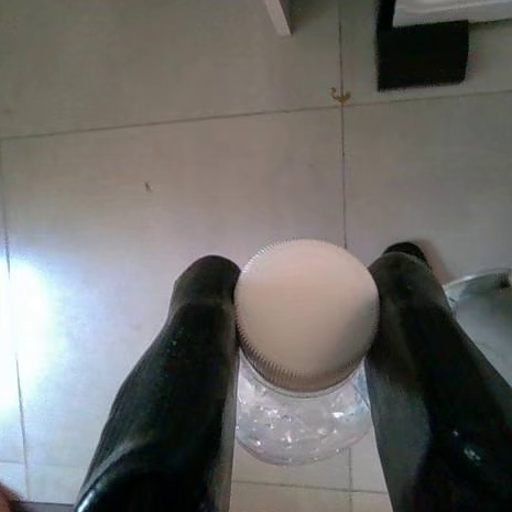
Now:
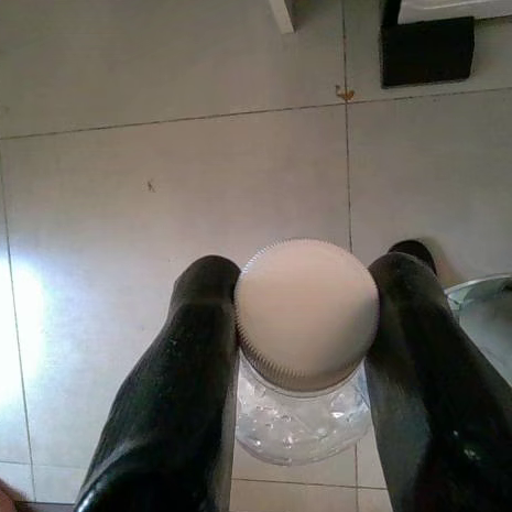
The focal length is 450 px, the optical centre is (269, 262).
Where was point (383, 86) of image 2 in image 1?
[379, 89]
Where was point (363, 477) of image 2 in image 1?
[357, 480]
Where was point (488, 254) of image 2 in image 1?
[483, 257]
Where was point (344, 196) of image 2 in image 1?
[339, 198]
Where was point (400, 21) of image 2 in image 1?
[394, 24]
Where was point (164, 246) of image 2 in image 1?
[161, 246]
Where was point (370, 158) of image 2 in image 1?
[366, 160]
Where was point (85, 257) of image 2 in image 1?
[82, 256]
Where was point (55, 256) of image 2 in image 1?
[53, 255]
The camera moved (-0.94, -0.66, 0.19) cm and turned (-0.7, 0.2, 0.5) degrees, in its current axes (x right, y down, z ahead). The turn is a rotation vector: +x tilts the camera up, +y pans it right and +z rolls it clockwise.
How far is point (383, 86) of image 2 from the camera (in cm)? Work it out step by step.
In image 1: (379, 89)
Lens distortion: small
Without the rotation = (379, 89) rotated by (0.7, -0.2, -0.5) degrees = (376, 82)
Shift in x = 376 − 383 = -7 px, too small to triangulate
Estimated depth ≈ 61.1 cm
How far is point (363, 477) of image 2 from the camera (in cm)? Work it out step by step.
In image 1: (357, 480)
Lens distortion: small
Without the rotation = (357, 480) rotated by (0.7, -0.2, -0.5) degrees = (357, 472)
Shift in x = 357 − 363 = -6 px, too small to triangulate
Estimated depth ≈ 69.7 cm
